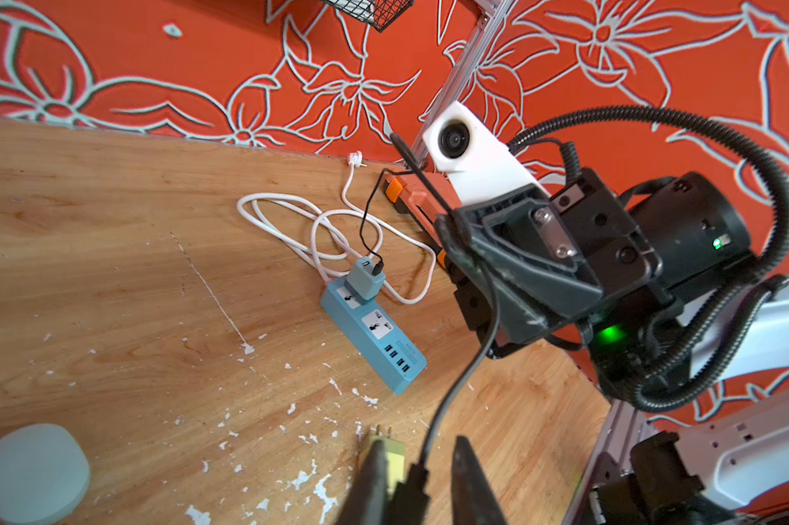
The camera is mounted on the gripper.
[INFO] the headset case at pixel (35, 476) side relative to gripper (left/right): left
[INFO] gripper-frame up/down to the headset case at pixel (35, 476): down: 4 inches
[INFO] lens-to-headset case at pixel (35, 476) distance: 8 inches
